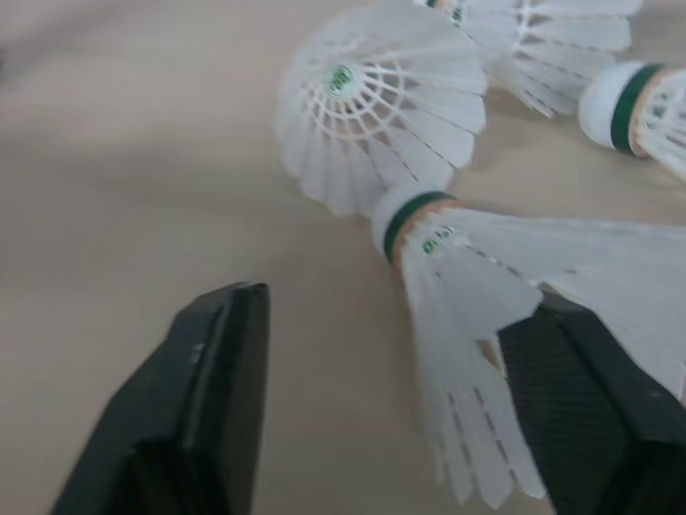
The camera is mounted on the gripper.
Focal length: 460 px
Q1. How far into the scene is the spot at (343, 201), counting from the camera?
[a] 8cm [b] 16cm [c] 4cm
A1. b

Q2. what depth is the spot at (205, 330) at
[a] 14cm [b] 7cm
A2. b

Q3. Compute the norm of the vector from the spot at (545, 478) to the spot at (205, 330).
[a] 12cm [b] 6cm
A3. b

